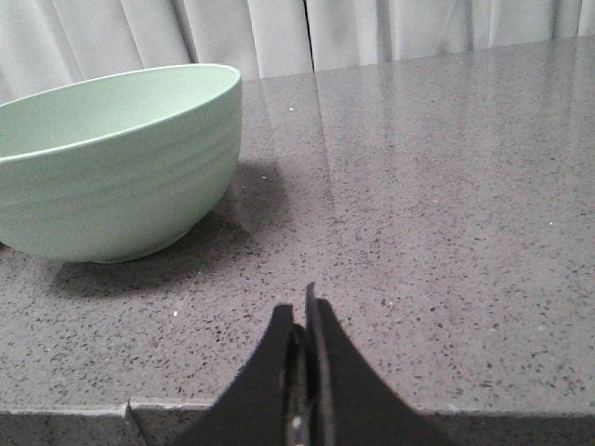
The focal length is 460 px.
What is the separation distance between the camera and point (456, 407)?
17.5 cm

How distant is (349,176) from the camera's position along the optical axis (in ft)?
1.215

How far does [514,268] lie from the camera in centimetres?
23.8

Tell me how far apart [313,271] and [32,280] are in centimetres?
19.0

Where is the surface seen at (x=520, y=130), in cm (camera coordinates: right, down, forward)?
(19.3, -7.0, 39.4)

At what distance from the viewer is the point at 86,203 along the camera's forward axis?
0.766 ft

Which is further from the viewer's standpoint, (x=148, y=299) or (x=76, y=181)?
(x=148, y=299)

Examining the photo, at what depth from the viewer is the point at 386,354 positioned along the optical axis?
0.664 feet

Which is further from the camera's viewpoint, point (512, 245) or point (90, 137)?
point (90, 137)

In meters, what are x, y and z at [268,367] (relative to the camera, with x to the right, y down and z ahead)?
(-0.005, 0.028, 0.083)

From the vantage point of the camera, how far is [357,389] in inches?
2.95

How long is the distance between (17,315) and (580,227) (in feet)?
1.081

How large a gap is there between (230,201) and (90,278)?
0.117m

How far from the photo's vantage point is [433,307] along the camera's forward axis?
223 millimetres

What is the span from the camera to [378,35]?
0.704 meters

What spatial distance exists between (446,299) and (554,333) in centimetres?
4.7

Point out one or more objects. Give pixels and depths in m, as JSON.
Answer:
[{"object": "bowl", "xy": [112, 167], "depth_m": 0.226}]

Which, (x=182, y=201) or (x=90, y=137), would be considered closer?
(x=182, y=201)
